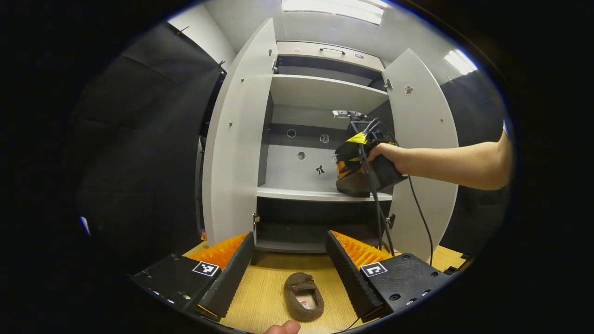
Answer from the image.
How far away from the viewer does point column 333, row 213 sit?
Estimated at 65.8 centimeters.
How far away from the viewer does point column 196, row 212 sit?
Estimated at 82.3 centimeters.
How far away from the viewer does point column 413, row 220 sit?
Estimated at 30.4 centimeters.
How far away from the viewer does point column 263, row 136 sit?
Estimated at 51.7 centimeters.
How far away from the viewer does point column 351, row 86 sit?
Estimated at 43.4 centimeters.
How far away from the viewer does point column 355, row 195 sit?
Estimated at 41.3 centimeters.
